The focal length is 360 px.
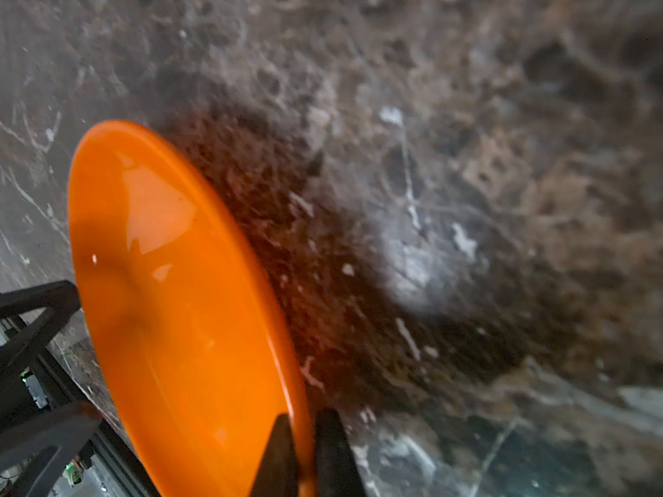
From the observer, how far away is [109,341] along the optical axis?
16.5 centimetres

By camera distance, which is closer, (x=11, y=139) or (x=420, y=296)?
(x=420, y=296)

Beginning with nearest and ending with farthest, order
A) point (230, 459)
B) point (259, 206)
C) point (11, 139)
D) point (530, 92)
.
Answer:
point (530, 92) < point (259, 206) < point (230, 459) < point (11, 139)

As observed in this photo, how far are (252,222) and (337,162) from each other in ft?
0.119

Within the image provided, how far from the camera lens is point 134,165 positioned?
11.6cm

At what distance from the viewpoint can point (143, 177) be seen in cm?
11.9

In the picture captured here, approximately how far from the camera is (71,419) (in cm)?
13.0

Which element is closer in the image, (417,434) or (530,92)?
(530,92)

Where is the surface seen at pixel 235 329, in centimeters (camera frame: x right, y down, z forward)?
(-3.3, 2.6, 12.3)

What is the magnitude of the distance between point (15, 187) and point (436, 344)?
304 mm

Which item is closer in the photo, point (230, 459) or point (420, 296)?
point (420, 296)

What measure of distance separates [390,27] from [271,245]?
0.062 meters

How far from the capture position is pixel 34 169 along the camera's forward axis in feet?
0.668

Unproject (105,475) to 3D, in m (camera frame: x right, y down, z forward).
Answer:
(-0.222, 0.207, 0.345)

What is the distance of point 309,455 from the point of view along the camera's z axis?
80 mm

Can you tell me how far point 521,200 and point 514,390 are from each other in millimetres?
37

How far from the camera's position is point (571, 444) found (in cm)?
7.4

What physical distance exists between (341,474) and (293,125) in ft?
0.235

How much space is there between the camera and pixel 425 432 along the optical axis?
0.310 feet

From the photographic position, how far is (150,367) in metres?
0.166

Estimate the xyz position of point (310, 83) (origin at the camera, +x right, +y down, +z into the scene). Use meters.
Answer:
(-0.005, -0.035, 0.078)

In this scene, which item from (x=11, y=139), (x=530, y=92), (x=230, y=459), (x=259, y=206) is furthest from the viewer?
(x=11, y=139)

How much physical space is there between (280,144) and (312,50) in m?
0.023
